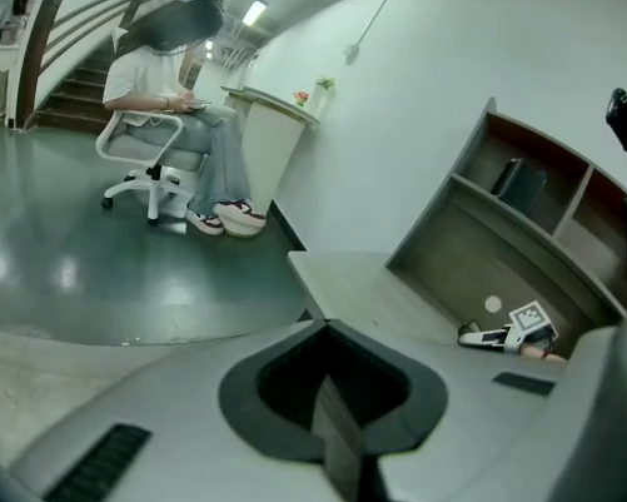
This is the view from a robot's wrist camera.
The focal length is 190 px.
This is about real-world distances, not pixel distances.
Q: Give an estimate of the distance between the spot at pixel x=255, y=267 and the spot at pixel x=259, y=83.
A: Just about 113.9 in.
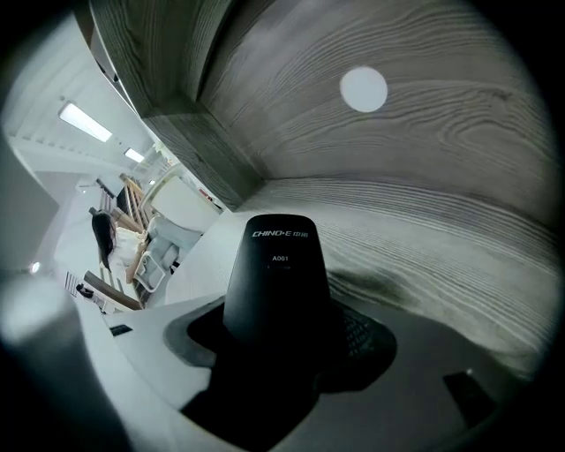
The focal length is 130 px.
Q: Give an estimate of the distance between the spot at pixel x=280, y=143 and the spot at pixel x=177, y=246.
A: Just about 44.8 in.
